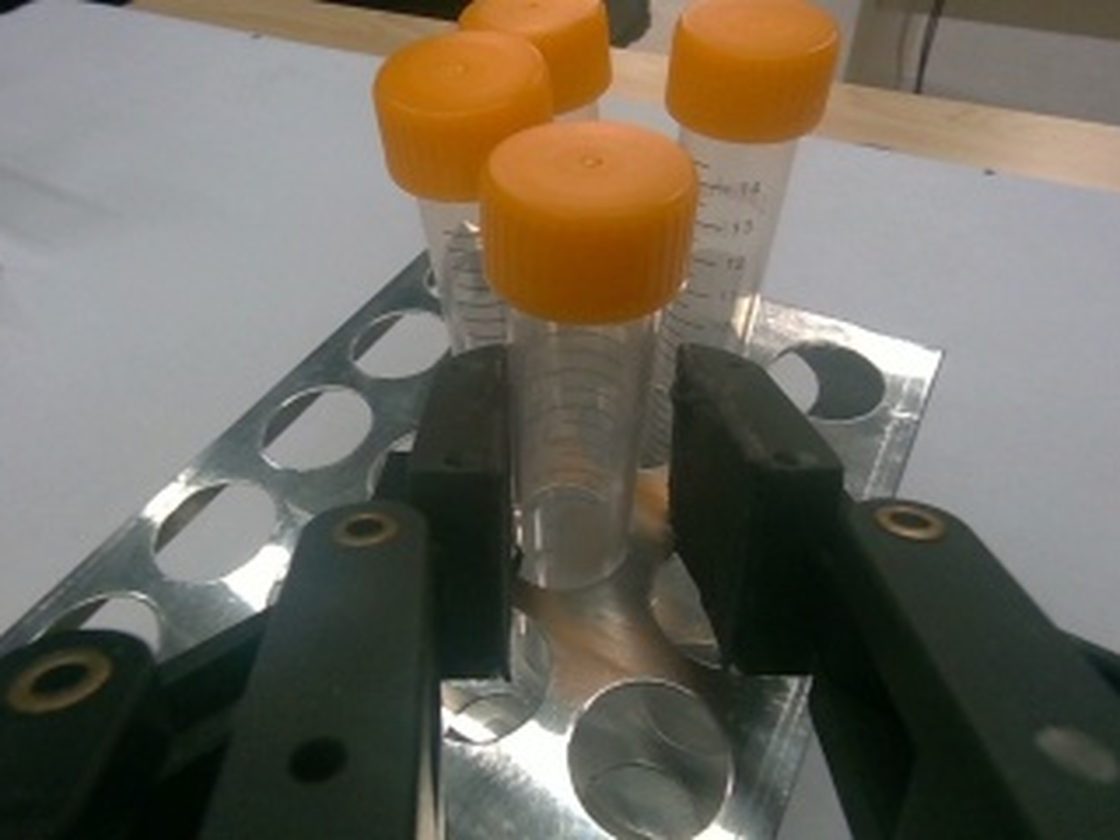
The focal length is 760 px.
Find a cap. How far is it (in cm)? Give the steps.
Pixel: (754, 43)
Edge pixels: (670, 71), (831, 71)
Size in pixels = 831 - 670 = 161 px
Real size ≈ 2.0 cm
Distance from the camera = focal length × real size / size in pixels = 760 × 2.0 / 161 = 9.4 cm
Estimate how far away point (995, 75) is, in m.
1.69
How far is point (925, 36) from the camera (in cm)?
126.8
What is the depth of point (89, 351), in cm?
26.2
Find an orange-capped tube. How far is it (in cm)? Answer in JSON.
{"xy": [586, 183], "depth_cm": 6.2}
